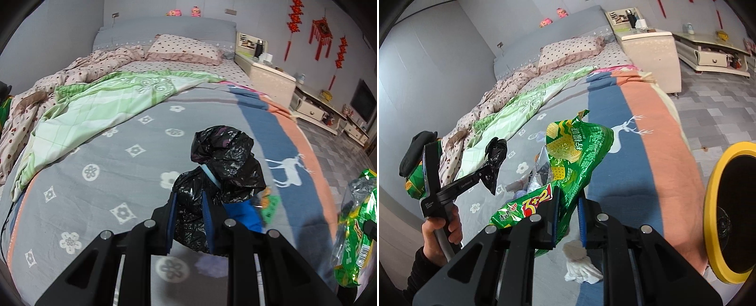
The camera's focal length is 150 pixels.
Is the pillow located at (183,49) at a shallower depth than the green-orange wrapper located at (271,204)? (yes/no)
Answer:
no
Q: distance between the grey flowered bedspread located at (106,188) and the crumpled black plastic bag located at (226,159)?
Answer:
Somewhere around 24.6 cm.
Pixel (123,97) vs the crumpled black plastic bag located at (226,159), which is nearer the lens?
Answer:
The crumpled black plastic bag located at (226,159) is closest.
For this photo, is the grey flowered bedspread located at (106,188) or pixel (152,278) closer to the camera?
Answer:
Should be pixel (152,278).
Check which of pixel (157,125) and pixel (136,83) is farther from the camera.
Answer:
That's pixel (136,83).
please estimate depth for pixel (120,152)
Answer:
Estimated at 32.0 cm.
